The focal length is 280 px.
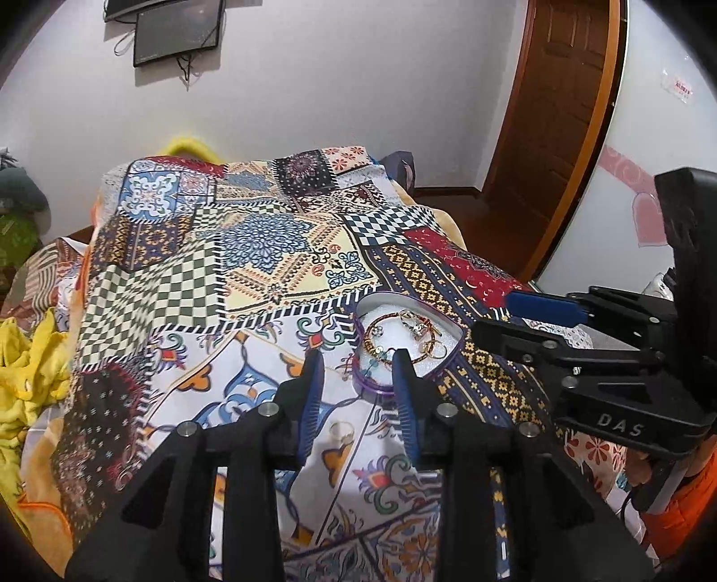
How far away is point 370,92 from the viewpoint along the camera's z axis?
1216 mm

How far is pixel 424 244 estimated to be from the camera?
1.283 feet

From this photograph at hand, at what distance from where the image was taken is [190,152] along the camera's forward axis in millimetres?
1002

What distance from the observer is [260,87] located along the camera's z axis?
3.198 ft

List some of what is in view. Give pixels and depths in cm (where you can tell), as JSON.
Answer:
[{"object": "heart-shaped jewelry box", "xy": [406, 314], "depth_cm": 25.3}, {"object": "gold ring", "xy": [342, 431]}, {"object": "patchwork bedspread", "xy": [251, 269], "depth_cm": 29.5}, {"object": "small teal bead", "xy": [371, 365], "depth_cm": 21.5}]

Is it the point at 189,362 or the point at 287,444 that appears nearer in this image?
the point at 287,444

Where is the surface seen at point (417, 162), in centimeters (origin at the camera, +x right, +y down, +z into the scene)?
(39.2, -85.0, 168.9)

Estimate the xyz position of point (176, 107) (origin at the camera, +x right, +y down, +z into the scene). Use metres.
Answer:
(-0.834, -0.827, 0.842)

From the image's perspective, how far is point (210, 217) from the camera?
448 millimetres

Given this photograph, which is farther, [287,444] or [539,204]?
[539,204]

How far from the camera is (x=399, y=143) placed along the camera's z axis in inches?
60.12

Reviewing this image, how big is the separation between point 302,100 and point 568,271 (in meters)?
1.489

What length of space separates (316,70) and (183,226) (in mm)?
1145

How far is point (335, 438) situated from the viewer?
18.5cm

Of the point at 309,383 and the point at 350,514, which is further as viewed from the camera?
the point at 350,514

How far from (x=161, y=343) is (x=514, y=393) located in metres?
0.320

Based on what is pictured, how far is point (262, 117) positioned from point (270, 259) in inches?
46.34

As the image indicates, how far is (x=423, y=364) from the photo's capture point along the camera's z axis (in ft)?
0.703
